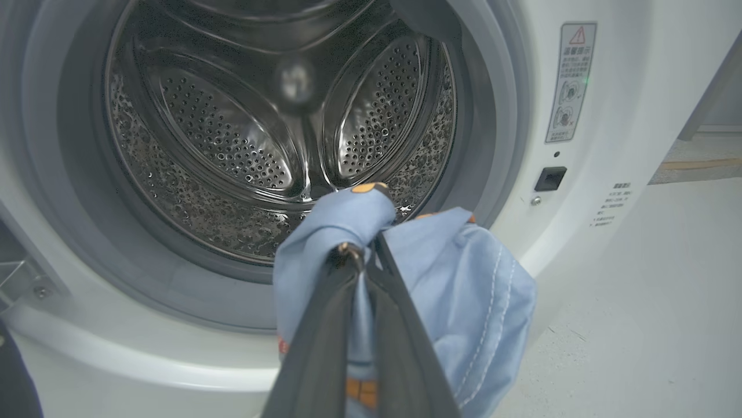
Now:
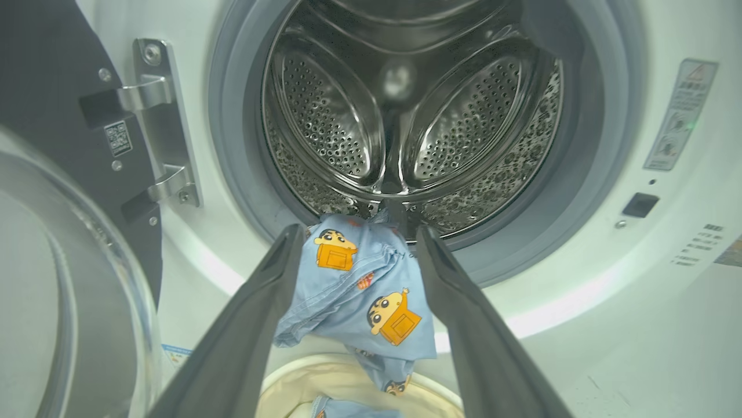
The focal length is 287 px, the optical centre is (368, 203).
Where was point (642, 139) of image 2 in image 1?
[538, 114]
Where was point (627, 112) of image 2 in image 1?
[517, 92]
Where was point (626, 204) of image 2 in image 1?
[537, 180]
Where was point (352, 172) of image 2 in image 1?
[275, 185]
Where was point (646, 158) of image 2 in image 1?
[546, 133]
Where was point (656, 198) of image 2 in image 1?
[563, 169]
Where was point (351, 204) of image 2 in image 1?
[281, 221]
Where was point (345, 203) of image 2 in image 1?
[274, 221]
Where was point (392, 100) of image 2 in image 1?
[295, 102]
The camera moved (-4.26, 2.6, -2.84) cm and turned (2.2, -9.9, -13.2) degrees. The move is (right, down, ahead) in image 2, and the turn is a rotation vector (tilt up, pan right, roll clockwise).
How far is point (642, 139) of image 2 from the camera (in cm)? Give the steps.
In image 1: (538, 114)
Lens distortion: too large to triangulate
Depth: about 20.7 cm
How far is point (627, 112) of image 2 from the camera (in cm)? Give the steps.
In image 1: (517, 92)
Lens distortion: too large to triangulate
Depth: about 19.4 cm
